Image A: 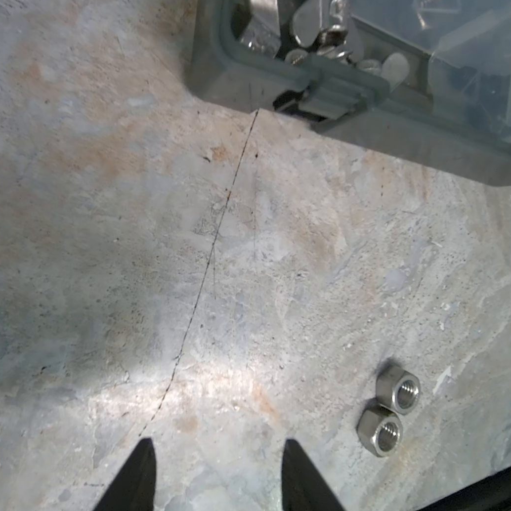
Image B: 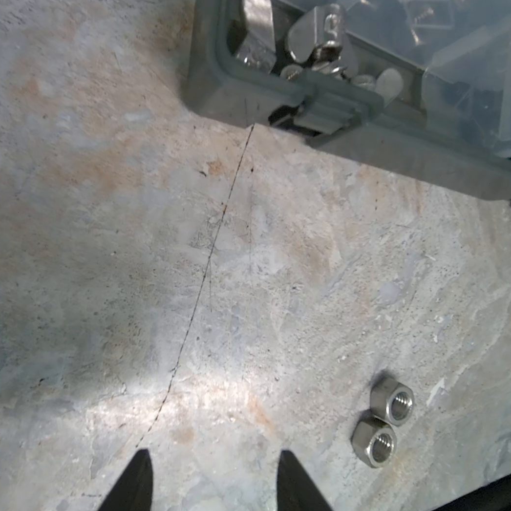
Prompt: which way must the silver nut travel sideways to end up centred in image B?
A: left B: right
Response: A: left

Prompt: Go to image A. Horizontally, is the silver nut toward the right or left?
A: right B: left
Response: A: right

